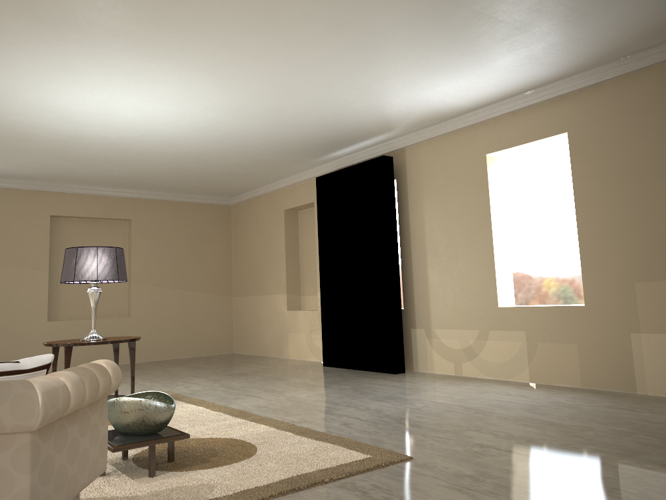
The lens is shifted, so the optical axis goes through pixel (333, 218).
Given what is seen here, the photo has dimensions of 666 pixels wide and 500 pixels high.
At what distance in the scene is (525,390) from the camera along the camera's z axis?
14.1 ft

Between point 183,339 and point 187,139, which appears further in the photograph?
point 183,339

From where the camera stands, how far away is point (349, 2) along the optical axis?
10.5 ft

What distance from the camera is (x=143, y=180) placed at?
7.47 meters

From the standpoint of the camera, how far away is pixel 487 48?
3892mm

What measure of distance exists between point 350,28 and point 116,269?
2.43 m

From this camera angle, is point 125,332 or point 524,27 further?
point 125,332

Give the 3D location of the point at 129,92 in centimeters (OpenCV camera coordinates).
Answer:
(-157, -97, 443)

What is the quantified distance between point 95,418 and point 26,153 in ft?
16.0

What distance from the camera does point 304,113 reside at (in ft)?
16.7

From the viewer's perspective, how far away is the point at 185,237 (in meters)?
8.40

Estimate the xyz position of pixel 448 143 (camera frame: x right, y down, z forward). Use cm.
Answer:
(109, -71, 545)

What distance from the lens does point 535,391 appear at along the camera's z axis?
423cm

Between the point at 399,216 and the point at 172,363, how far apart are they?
365cm

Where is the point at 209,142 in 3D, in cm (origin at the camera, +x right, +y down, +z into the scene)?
(-125, -78, 586)

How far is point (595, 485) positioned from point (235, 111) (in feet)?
12.6

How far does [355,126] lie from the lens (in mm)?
5530

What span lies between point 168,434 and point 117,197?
5890 millimetres

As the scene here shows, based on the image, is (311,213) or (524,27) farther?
(311,213)

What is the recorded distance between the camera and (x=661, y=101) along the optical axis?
3.94 m

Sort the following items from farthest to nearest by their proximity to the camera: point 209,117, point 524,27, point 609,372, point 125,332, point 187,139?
point 125,332 > point 187,139 > point 209,117 > point 609,372 > point 524,27

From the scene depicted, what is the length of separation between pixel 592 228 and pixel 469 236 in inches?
45.4

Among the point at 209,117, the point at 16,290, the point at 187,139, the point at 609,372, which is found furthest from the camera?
the point at 16,290
